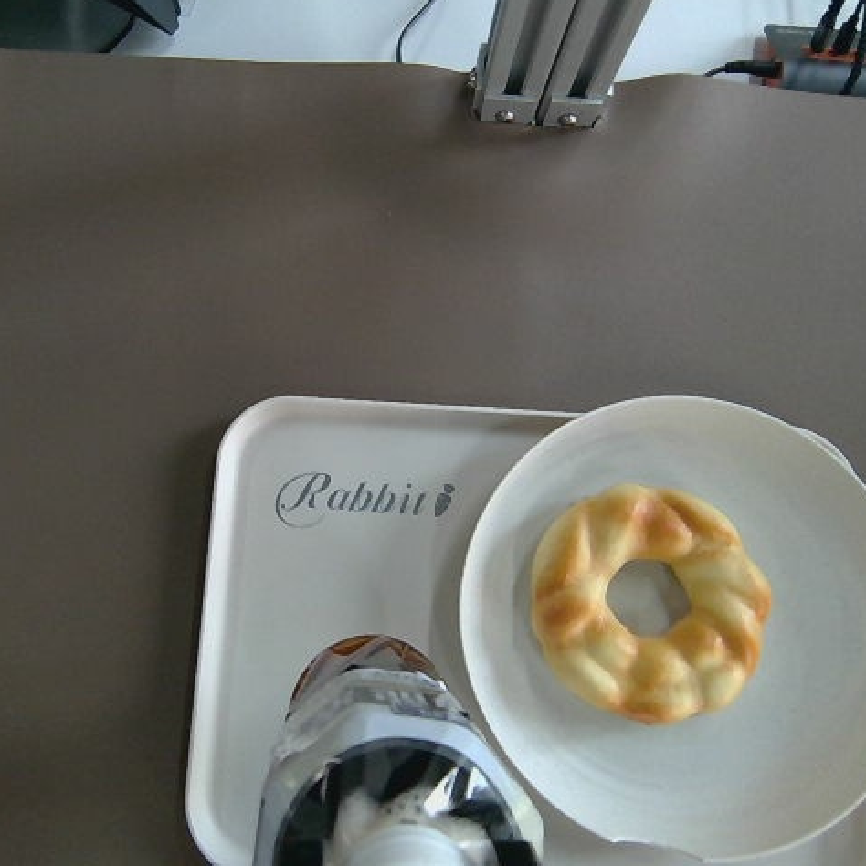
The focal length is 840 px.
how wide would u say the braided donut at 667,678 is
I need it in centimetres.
10
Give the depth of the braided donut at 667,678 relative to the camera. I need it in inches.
14
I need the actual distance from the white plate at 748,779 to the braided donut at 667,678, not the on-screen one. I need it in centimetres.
7
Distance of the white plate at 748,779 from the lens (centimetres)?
38
